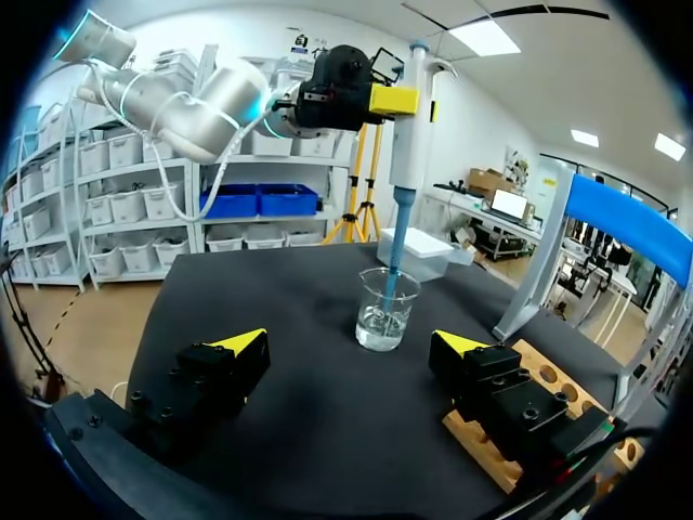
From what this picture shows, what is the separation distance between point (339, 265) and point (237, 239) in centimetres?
141.2

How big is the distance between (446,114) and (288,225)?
2409 millimetres

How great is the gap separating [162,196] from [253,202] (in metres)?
0.685

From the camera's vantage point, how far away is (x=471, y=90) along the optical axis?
93.46 inches

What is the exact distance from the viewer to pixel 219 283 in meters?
0.332

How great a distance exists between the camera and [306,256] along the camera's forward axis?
0.470 m

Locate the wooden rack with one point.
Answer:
(570, 392)

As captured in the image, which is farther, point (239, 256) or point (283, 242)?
point (283, 242)

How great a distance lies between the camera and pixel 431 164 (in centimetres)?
258.4

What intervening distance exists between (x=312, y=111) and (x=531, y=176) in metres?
5.733

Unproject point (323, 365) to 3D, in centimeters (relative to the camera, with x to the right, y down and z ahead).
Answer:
(-3.0, 12.0, 22.2)

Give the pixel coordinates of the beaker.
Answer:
(387, 309)

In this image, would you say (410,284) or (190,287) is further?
(190,287)

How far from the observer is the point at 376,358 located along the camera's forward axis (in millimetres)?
241

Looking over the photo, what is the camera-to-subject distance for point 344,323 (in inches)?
11.55

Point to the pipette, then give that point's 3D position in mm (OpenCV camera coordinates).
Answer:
[410, 142], at (50, -92, 170)

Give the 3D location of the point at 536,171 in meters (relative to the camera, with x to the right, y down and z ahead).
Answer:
(4.491, -1.962, 3.908)

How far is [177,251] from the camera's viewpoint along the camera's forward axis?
1.328 meters

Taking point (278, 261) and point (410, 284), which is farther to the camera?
point (278, 261)

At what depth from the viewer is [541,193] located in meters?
4.185
